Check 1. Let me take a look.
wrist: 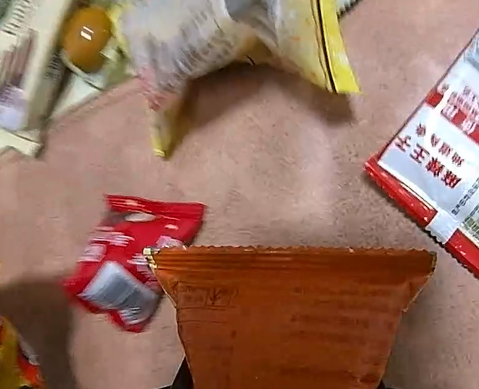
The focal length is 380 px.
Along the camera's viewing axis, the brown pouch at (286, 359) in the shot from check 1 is 3.1 inches out.
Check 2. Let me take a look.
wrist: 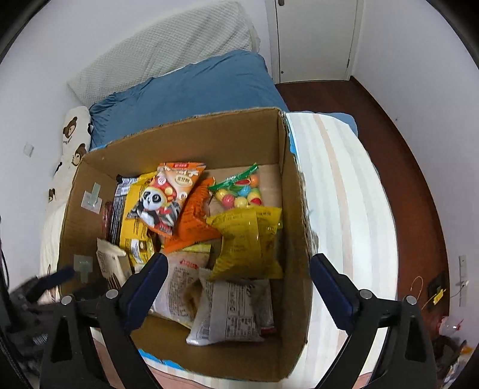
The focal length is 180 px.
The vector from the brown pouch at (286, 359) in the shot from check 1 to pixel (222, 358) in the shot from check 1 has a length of 0.6 inches.
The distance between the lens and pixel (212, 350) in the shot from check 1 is 3.3 inches.
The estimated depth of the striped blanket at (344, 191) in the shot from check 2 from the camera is 8.8 inches.
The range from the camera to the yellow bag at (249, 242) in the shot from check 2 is 7.0 inches.
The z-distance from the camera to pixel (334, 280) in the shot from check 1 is 3.1 inches.
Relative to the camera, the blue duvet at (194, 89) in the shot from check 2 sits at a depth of 35.5 inches.
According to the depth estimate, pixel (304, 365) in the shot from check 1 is 3.0 inches from the camera.
